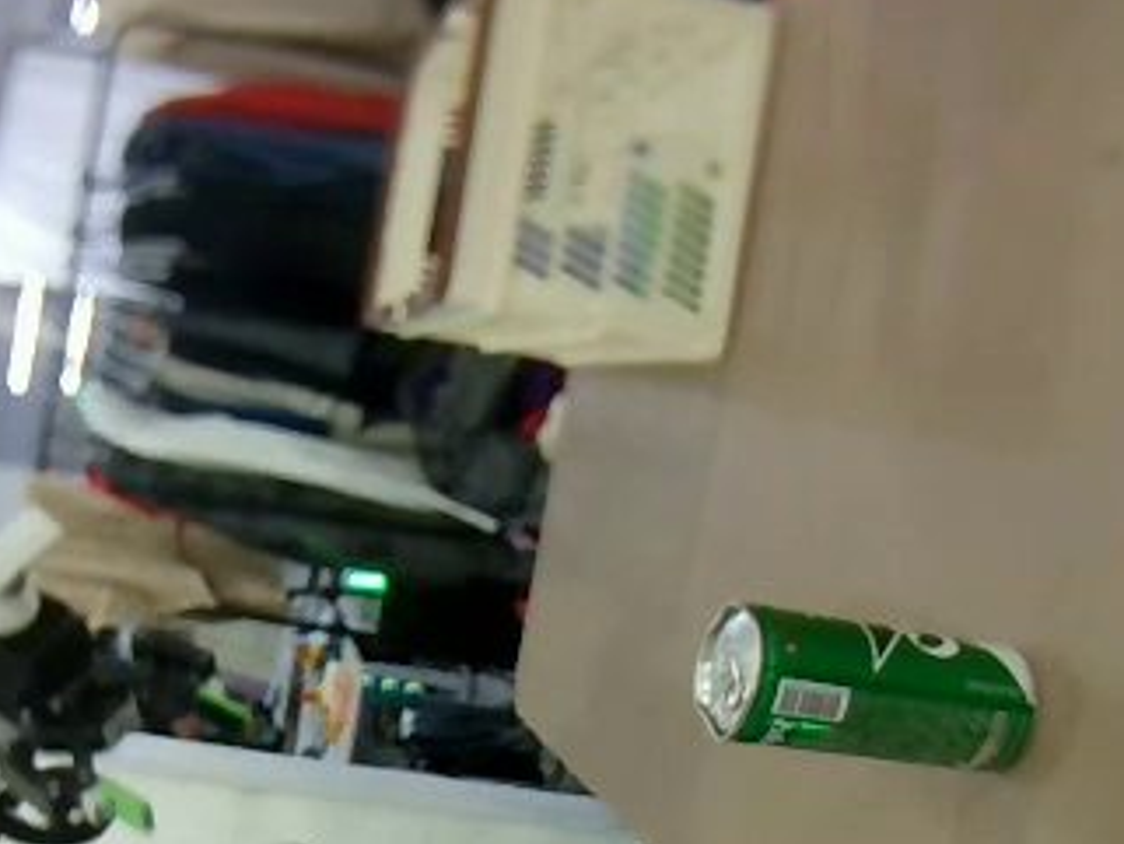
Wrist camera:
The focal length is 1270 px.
From the lens, the green can near (782, 681) is about 17.0 inches away.
In reality, the green can near (782, 681) is 1.9 inches wide.
